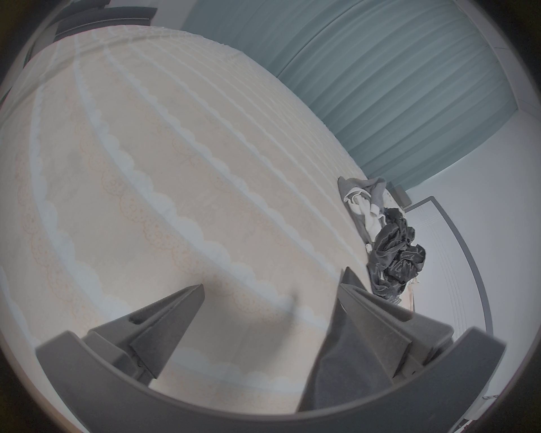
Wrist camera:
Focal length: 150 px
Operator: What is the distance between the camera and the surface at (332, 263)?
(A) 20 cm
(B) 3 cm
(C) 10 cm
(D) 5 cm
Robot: A
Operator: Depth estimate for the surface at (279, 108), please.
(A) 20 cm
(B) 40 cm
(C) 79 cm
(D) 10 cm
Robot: B
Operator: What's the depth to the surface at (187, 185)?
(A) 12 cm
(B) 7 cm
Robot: A
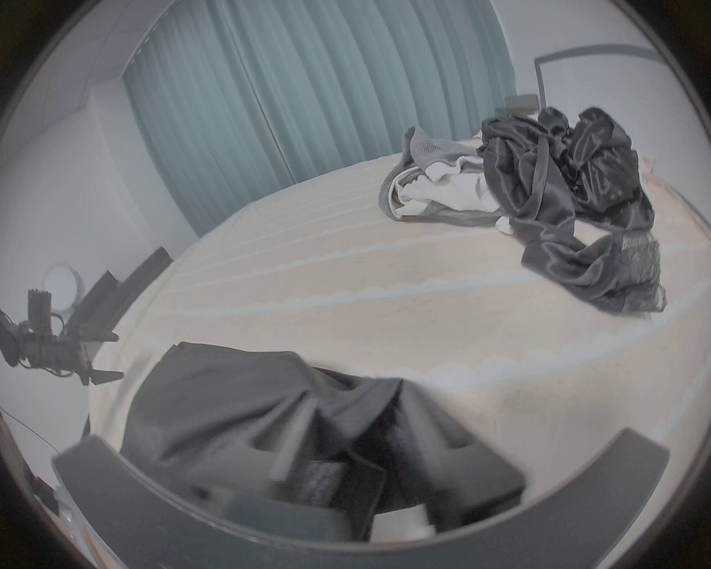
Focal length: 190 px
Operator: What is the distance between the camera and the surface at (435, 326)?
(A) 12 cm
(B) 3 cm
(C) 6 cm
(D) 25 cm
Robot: A
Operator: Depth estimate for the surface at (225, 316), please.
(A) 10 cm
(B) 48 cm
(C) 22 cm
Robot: C
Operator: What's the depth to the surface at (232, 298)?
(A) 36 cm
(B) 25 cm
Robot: B
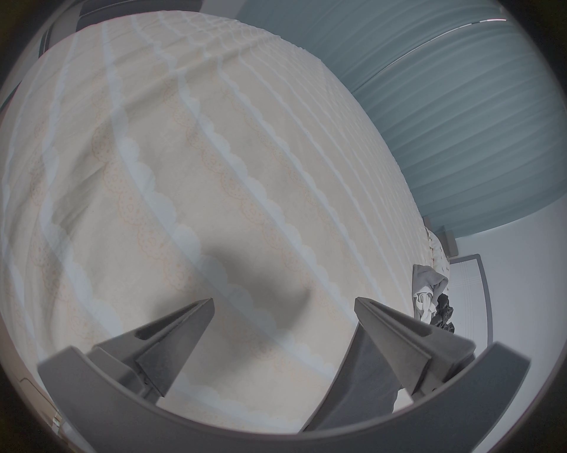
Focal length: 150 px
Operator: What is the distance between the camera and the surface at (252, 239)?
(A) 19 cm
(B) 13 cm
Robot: B
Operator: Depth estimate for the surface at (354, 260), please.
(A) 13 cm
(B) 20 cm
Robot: B
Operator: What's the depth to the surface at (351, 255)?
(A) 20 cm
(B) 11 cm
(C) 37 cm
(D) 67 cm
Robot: A
